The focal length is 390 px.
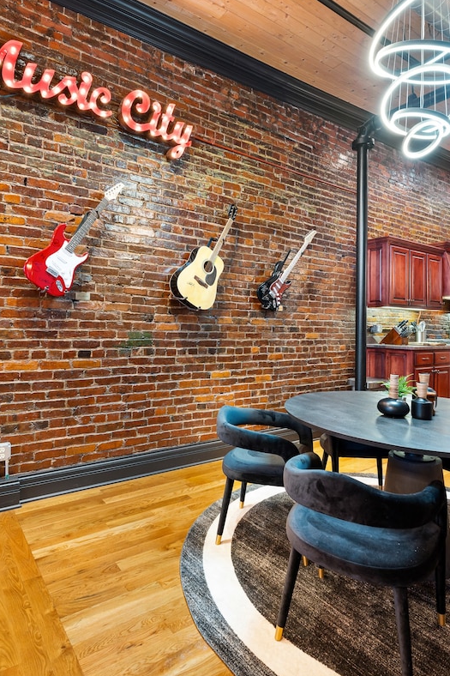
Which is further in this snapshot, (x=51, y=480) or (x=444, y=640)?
(x=51, y=480)

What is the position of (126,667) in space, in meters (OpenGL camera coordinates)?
(-0.36, -1.21, -1.39)

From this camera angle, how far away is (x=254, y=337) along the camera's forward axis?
3.94 metres

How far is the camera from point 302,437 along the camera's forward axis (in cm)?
220

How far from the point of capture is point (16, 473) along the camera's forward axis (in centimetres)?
268

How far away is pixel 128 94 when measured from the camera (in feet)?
10.1

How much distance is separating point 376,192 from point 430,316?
82.0 inches

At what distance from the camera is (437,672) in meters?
1.39

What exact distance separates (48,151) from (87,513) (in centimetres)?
254

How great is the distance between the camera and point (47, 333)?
9.23ft

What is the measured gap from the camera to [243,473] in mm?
2086

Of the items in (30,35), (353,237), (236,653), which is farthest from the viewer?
(353,237)

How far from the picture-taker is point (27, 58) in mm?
2724

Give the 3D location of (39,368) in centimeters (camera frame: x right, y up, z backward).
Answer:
(-133, -22, -278)

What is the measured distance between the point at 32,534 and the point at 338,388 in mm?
3492

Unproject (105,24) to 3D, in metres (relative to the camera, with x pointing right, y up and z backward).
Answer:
(-0.92, 2.41, -3.05)

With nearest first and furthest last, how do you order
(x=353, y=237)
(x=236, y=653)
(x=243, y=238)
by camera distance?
(x=236, y=653) → (x=243, y=238) → (x=353, y=237)

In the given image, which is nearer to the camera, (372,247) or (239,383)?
(239,383)

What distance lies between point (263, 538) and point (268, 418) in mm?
690

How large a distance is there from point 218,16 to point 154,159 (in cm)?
123

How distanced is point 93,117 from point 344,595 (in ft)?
11.4

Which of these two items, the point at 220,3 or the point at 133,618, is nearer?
the point at 133,618

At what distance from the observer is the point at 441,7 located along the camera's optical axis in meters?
2.73
